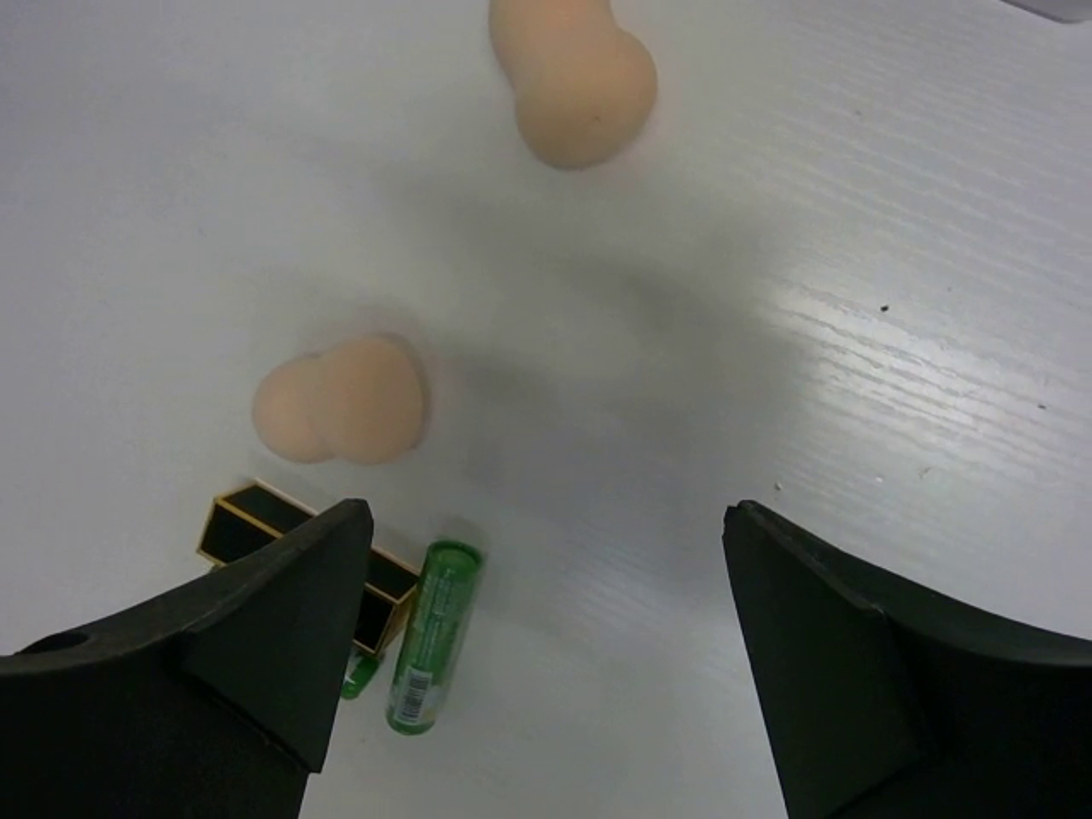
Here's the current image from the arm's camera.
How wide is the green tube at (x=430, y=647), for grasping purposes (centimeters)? 1.9
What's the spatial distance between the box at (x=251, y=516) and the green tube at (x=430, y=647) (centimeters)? 7.5
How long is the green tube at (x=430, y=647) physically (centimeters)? 6.8
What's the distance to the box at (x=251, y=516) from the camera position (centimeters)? 22.5
